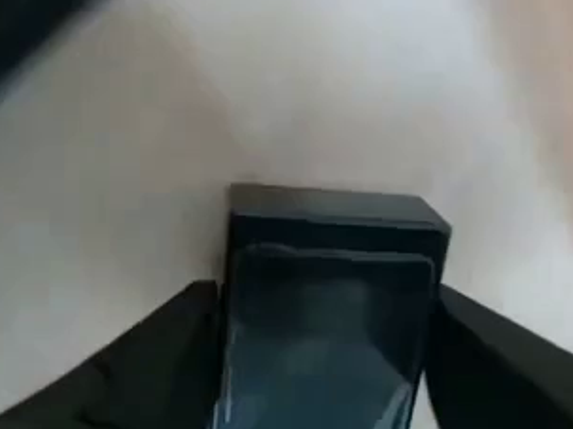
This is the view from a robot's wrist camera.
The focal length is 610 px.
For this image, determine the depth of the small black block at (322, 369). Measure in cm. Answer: 9.6 cm
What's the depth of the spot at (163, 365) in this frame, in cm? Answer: 7.3 cm
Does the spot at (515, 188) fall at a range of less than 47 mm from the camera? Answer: no
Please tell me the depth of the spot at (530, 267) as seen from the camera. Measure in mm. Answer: 115 mm
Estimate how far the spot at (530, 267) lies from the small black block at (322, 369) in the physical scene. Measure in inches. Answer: 1.8 in
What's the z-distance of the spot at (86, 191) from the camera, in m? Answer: 0.102 m
